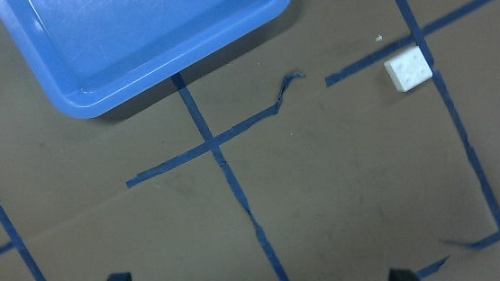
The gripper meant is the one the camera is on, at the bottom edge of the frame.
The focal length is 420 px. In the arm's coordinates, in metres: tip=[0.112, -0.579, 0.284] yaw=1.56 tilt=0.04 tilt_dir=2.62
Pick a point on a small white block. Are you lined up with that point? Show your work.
Small white block: at (408, 68)
Spot straight below the gripper: (234, 163)
Gap right in the image ≈ 0.171 m
Gap up in the image ≈ 0.095 m
Image right, in the arm's axes = (cos(yaw), sin(yaw)) = (cos(1.56), sin(1.56)) = (0.011, 1.000)
Image up, in the arm's axes = (-sin(yaw), cos(yaw)) = (-1.000, 0.011)
Move = gap right × image right + gap up × image up = 0.171 × (0.011, 1.000) + 0.095 × (-1.000, 0.011) = (-0.093, 0.172) m
New position = tip + move = (0.112, -0.579) + (-0.093, 0.172) = (0.019, -0.407) m
Length of the move = √((-0.093)² + 0.172²) = 0.196 m
Lined up (within 0.02 m)? 0.196 ≥ 0.02, so no
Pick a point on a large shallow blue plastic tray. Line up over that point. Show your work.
Large shallow blue plastic tray: at (110, 1)
Spot straight below the gripper: (234, 163)
Gap right in the image ≈ -0.123 m
Gap up in the image ≈ 0.170 m
Image right, in the arm's axes = (cos(yaw), sin(yaw)) = (cos(1.56), sin(1.56)) = (0.011, 1.000)
Image up, in the arm's axes = (-sin(yaw), cos(yaw)) = (-1.000, 0.011)
Move = gap right × image right + gap up × image up = -0.123 × (0.011, 1.000) + 0.170 × (-1.000, 0.011) = (-0.171, -0.121) m
New position = tip + move = (0.112, -0.579) + (-0.171, -0.121) = (-0.059, -0.700) m
Length of the move = √((-0.171)² + (-0.121)²) = 0.209 m
Lined up to begin with (within 0.02 m)? 0.209 ≥ 0.02, so no
